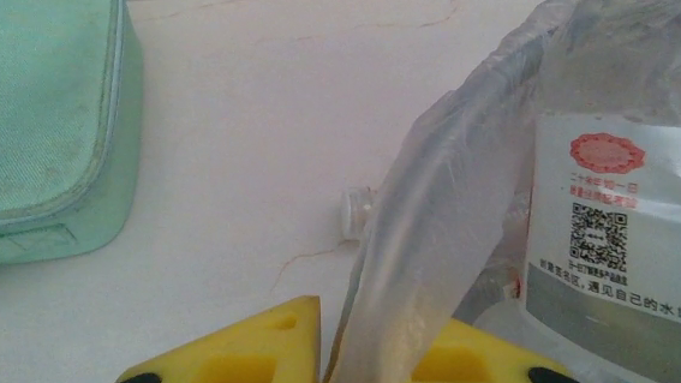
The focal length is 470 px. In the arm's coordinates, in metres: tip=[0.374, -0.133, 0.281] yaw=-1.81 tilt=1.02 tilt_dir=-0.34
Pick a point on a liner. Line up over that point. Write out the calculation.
Liner: at (425, 219)
Where the gripper would land: (343, 321)
Offset right in the image ≈ 0.010 m
Offset up in the image ≈ 0.011 m
Image right, in the arm's axes = (cos(yaw), sin(yaw)) = (cos(-1.81), sin(-1.81)) = (-0.237, -0.972)
Image up, in the arm's axes = (-sin(yaw), cos(yaw)) = (0.972, -0.237)
Move = offset right * image right + offset up * image up = 0.010 * (-0.237, -0.972) + 0.011 * (0.972, -0.237) = (0.008, -0.012) m
New position = tip + move = (0.374, -0.133) + (0.008, -0.012) = (0.382, -0.145) m
Distance to move = sqrt(0.008^2 + (-0.012)^2) = 0.014 m
Lined up before moving (within 0.02 m)? 0.014 < 0.02, so yes
